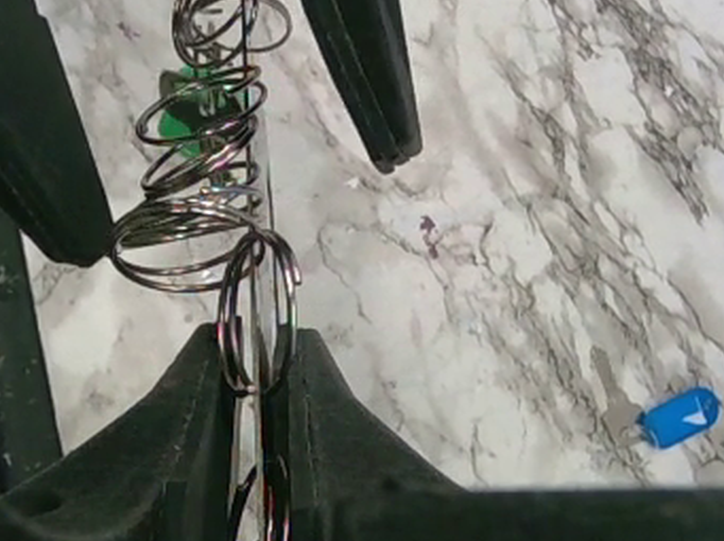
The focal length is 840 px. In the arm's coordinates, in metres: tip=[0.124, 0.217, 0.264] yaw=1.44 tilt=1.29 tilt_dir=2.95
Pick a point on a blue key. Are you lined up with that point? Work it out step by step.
Blue key: at (686, 414)
Where the gripper would land if lowered straight down: (182, 499)
Error right in the image ≈ 0.260 m
Error up in the image ≈ 0.042 m
Image right, in the arm's axes = (cos(yaw), sin(yaw)) = (cos(1.44), sin(1.44)) = (0.130, 0.991)
Image up, in the arm's axes = (-sin(yaw), cos(yaw)) = (-0.991, 0.130)
Move = error right × image right + error up × image up = 0.260 × (0.130, 0.991) + 0.042 × (-0.991, 0.130) = (-0.008, 0.263) m
Goal = tip + move = (0.124, 0.217) + (-0.008, 0.263) = (0.116, 0.480) m
Distance to move = √((-0.008)² + 0.263²) = 0.263 m
Lined up (within 0.02 m)? 0.263 ≥ 0.02, so no
